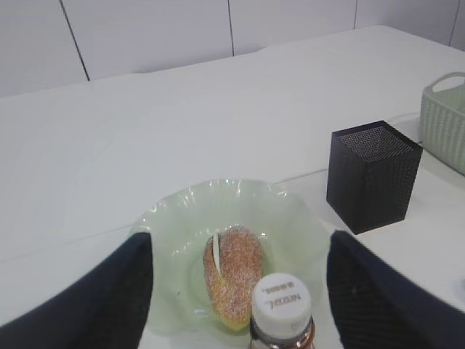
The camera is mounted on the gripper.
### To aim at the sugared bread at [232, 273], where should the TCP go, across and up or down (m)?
Left by 0.004 m, down by 0.145 m

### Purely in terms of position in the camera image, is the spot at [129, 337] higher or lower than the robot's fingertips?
Lower

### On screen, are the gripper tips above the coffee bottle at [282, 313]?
Yes

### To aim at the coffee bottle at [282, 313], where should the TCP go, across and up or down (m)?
Right by 0.023 m, down by 0.066 m

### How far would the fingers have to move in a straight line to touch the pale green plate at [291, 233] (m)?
About 0.303 m

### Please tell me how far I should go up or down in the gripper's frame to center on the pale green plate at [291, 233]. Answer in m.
Down by 0.152 m

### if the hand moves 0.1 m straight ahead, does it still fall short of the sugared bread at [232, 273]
Yes

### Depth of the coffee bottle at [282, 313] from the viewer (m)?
About 0.185 m

